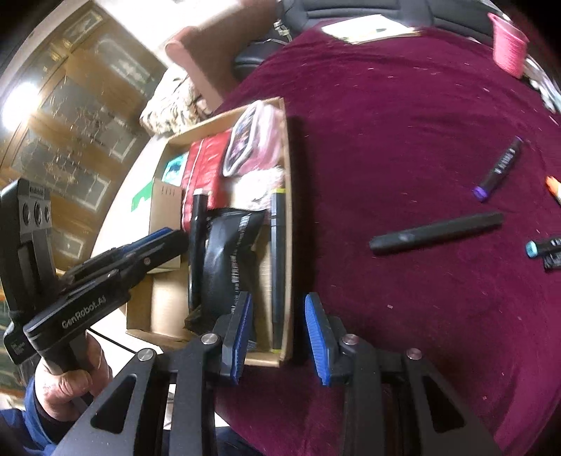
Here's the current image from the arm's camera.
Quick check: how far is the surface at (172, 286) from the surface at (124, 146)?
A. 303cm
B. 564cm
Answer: A. 303cm
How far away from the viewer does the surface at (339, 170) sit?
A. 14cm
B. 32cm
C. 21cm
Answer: C. 21cm
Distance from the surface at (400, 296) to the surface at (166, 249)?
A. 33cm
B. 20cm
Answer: B. 20cm
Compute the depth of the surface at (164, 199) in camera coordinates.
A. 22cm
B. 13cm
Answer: A. 22cm
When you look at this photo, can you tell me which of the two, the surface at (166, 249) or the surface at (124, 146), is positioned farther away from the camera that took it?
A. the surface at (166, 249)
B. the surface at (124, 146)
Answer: B. the surface at (124, 146)
